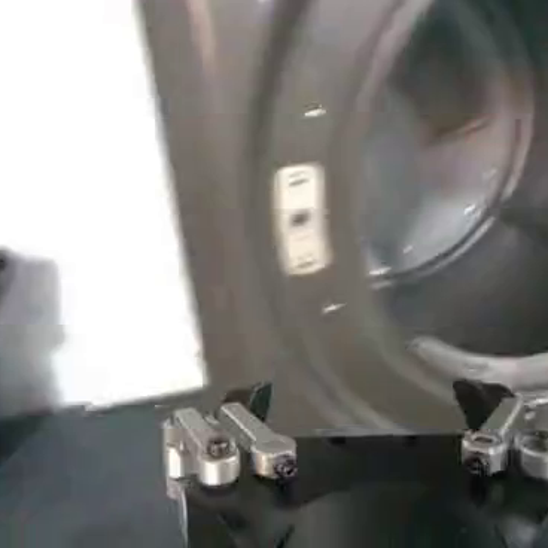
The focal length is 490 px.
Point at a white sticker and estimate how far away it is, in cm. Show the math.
Pixel: (297, 183)
Opposite edges: (296, 166), (306, 274)
Apparent size = sqrt((306 - 296)^2 + (274 - 166)^2) = 108 px
True size: about 8.4 cm
Depth = focal length * true size / apparent size = 490 * 8.4 / 108 = 38.1 cm
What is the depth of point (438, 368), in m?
0.46
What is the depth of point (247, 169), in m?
0.35
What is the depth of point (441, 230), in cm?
106.4
